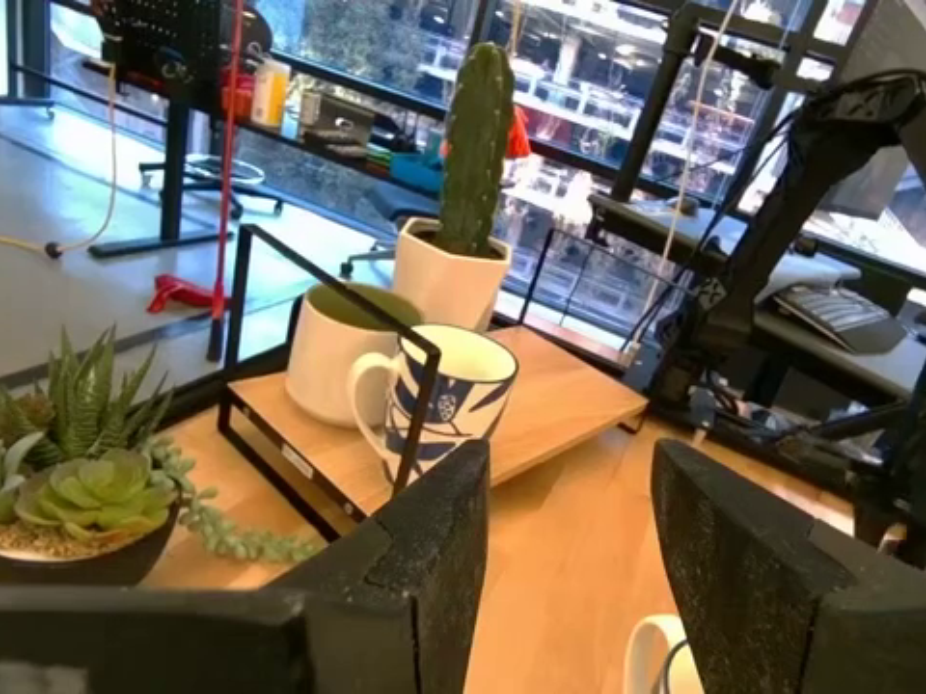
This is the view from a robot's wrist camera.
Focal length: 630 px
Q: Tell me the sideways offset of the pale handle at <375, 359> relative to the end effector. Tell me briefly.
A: Maybe 10.0 cm to the left.
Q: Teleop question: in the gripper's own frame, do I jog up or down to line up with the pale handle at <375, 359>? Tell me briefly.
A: It's down in the gripper's frame.
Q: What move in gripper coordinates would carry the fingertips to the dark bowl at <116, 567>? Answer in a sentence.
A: Shift 21.5 cm to the left, 15.9 cm down and 16.6 cm forward.
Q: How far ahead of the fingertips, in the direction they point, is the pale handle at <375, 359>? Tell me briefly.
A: Approximately 28.6 cm.
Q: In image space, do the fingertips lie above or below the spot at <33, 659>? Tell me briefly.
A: The fingertips appear above the spot at <33, 659> in the picture.
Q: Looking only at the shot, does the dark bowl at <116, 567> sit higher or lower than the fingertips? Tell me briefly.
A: In the shot, the dark bowl at <116, 567> appears lower than the fingertips.
